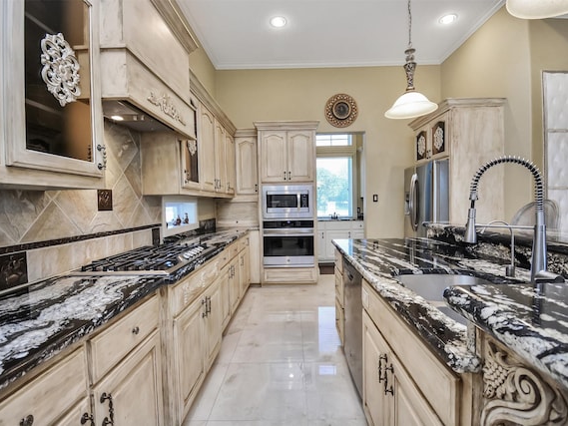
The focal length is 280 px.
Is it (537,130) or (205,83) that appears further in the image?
(205,83)

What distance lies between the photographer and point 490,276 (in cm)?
127

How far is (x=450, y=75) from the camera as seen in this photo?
4.22m

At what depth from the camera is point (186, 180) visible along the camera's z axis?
2322mm

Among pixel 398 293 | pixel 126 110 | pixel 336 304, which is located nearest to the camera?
pixel 398 293

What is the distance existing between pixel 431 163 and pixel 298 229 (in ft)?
6.45

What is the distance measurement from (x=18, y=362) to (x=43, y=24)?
3.66 feet

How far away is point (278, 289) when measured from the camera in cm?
403

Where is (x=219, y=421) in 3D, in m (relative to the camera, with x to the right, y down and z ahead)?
(-0.38, 1.23, 1.63)

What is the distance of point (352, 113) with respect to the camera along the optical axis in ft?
14.9

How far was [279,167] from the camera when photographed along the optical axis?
4.07 metres

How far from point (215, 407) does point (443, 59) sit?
17.8 feet

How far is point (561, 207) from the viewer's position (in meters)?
2.98

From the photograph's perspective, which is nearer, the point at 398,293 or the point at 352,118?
the point at 398,293

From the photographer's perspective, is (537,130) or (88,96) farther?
(537,130)

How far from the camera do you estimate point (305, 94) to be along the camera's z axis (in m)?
4.56

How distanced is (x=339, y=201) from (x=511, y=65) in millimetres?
3822

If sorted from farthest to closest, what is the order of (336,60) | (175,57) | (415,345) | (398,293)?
(336,60), (175,57), (398,293), (415,345)

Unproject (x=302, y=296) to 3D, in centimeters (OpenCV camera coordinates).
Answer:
(26, 113, 371)

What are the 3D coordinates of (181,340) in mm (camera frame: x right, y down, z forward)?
(-569, 708, 1523)

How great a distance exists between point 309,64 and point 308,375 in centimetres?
438

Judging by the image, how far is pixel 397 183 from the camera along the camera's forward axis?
15.0 feet

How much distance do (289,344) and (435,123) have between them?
3235 mm
